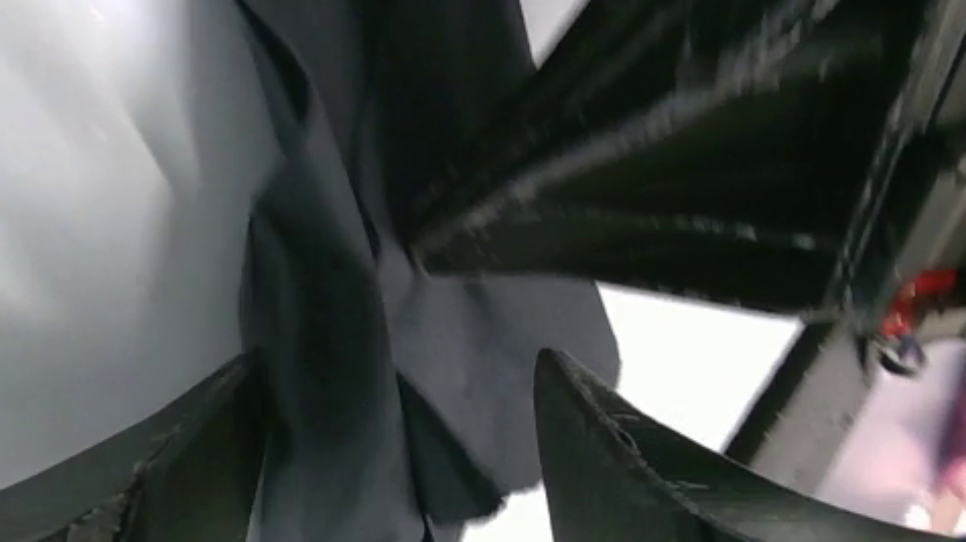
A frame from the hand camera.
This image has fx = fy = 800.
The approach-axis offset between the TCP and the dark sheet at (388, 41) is 4.9 cm.
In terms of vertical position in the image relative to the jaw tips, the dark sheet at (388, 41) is further up.
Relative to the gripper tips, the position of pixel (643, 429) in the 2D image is lower.
